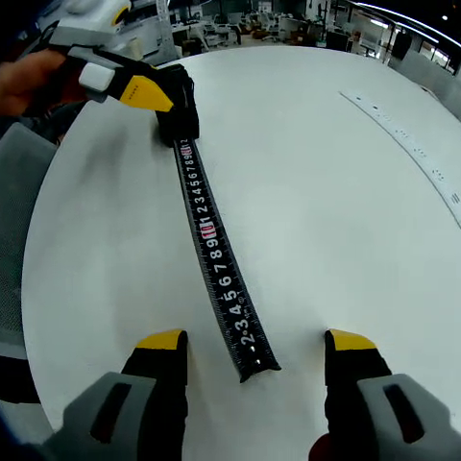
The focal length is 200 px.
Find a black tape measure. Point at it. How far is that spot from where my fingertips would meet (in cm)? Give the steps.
Where the fingertips would meet: at (264, 329), depth: about 12.5 cm
Black tape measure: at (249, 348), depth: about 10.8 cm
Forward = object depth - fingertip depth = 10.8 - 12.5 = -1.7 cm
Right of the fingertips: about -0.9 cm
Down from the fingertips: about 0.4 cm
Distance = sqrt(forward^2 + right^2 + down^2) = sqrt((-1.7)^2 + (-0.9)^2 + 0.4^2) = 2.0 cm
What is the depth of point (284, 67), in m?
0.33
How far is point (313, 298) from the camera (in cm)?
13.6
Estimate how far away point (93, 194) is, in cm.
17.8
